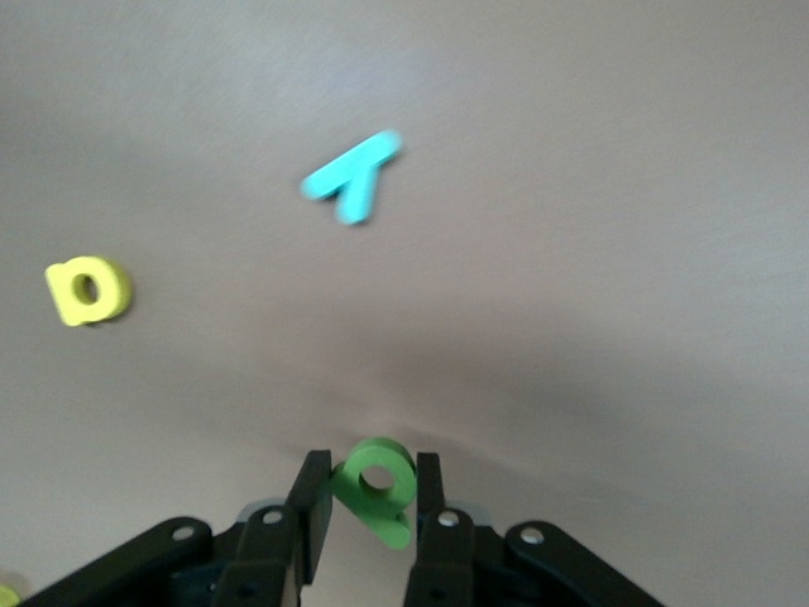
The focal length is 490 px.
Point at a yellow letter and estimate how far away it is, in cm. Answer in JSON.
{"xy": [68, 277], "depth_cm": 17.9}
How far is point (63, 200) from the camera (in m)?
0.182
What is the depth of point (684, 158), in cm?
17.4
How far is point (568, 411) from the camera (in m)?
0.191
